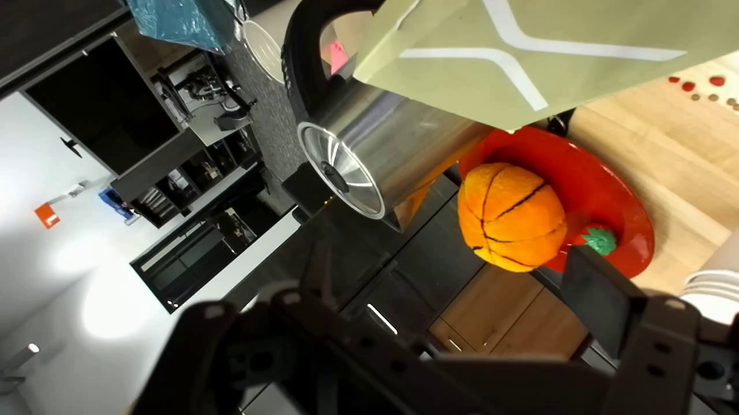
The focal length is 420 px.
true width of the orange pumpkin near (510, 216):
136 mm
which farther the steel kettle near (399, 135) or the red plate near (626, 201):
the red plate
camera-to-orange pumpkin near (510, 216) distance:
493 mm
